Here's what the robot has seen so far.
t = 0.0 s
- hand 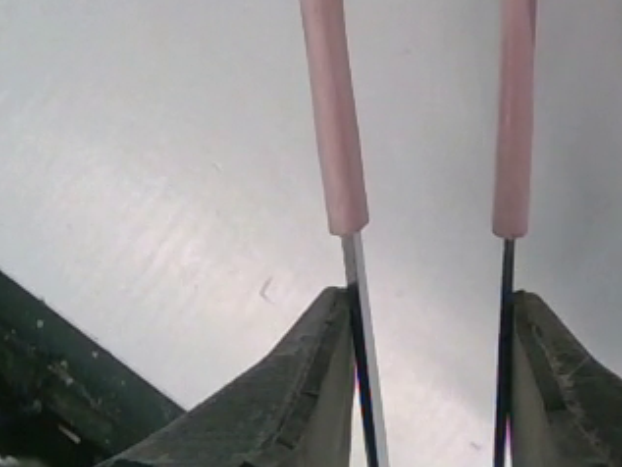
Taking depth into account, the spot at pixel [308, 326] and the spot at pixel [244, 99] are 10.2 cm apart.
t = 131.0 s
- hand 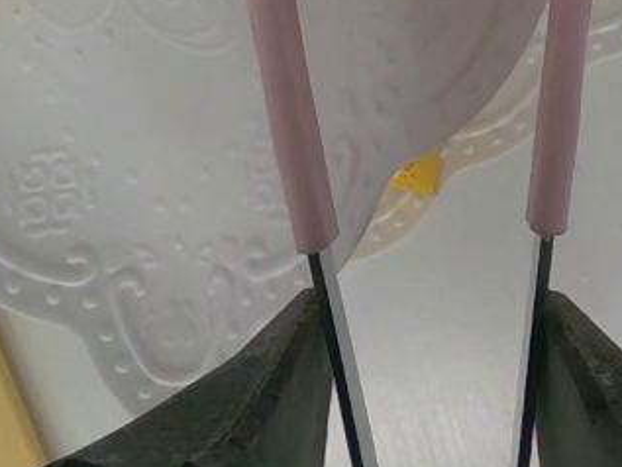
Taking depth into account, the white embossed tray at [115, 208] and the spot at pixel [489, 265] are 15.8 cm apart.
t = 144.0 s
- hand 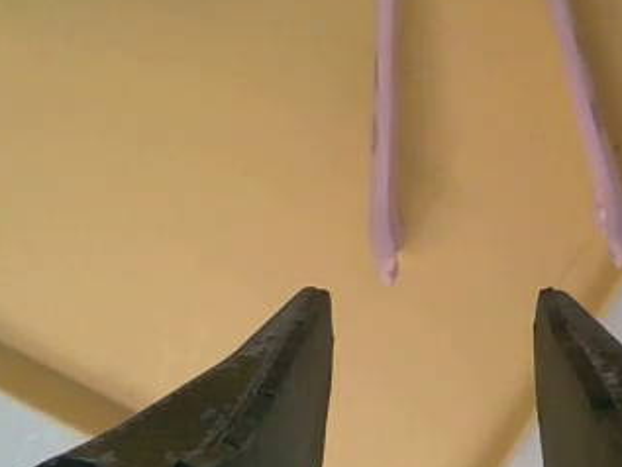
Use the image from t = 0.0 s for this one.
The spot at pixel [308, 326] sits 12.2 cm from the camera.
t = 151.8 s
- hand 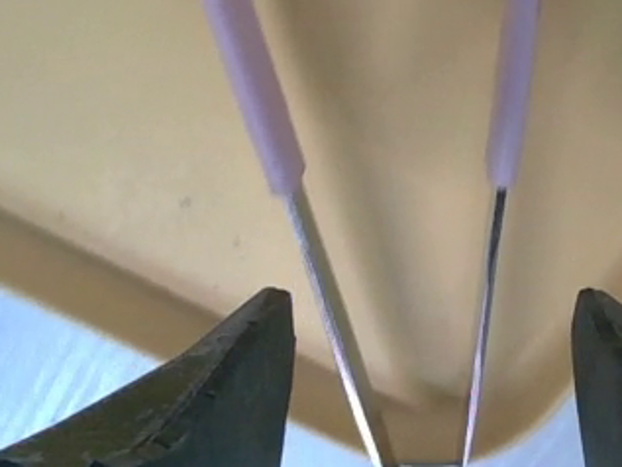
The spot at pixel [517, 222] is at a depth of 18.2 cm.
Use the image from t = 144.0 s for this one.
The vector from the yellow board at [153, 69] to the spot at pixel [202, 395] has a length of 18.1 cm.
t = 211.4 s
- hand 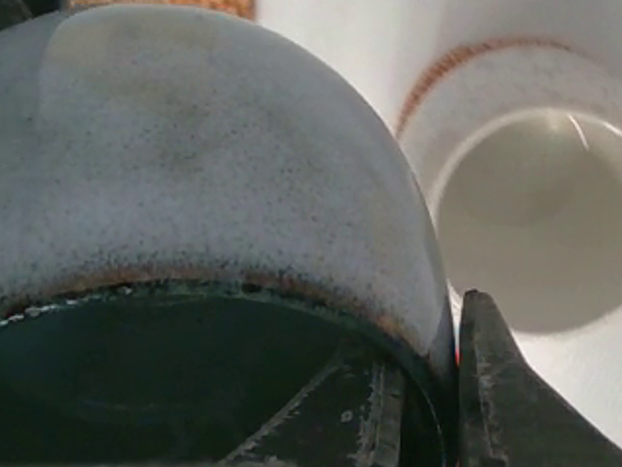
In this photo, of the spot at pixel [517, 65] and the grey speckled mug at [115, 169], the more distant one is the spot at pixel [517, 65].
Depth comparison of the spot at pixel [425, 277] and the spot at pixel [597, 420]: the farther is the spot at pixel [597, 420].
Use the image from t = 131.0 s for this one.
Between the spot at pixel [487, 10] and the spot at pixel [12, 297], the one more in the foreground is the spot at pixel [487, 10].
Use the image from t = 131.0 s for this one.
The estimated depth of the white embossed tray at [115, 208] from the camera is 18.4 cm.
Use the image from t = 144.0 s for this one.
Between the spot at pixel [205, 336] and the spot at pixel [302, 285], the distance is 3.7 cm.
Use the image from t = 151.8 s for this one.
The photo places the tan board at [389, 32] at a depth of 16.6 cm.
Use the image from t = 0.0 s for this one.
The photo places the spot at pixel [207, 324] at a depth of 22.3 cm.
